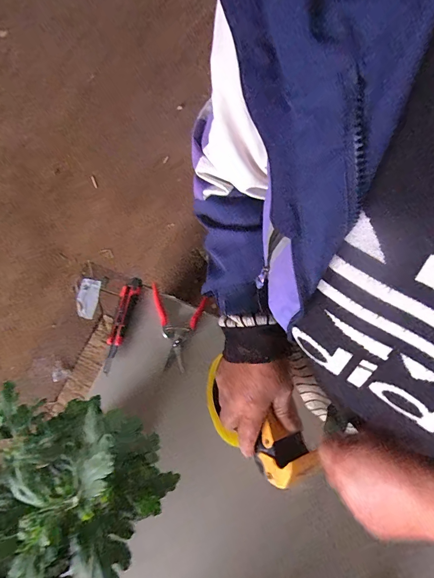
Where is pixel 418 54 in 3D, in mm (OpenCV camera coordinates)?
(82, -96, 141)

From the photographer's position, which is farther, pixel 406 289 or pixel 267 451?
pixel 267 451

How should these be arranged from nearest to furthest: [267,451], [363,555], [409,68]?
1. [409,68]
2. [267,451]
3. [363,555]

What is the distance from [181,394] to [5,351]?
44.19 inches

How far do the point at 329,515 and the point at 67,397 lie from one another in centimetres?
54.2

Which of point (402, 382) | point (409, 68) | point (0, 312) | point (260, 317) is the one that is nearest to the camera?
point (409, 68)

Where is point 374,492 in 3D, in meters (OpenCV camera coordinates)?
(0.131, 0.169, 0.286)

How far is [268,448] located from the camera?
40.8 centimetres

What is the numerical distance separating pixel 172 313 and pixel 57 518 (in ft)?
1.372

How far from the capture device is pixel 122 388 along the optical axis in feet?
2.152

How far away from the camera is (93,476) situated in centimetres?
29.7

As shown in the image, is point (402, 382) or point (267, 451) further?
point (267, 451)

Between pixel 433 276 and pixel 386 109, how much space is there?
8.7 cm

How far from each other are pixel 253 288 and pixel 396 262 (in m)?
0.190

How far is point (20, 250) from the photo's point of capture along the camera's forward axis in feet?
4.712

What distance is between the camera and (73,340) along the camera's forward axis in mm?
1515

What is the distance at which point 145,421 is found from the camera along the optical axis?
25.83 inches

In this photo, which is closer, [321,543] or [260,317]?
[260,317]

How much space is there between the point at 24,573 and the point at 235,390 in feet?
0.804

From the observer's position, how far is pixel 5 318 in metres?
1.458

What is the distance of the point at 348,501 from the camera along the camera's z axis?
0.309 meters

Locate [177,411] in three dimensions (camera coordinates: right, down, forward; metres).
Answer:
(-0.078, 0.240, 0.677)

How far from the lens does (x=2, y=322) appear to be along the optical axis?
1453 mm
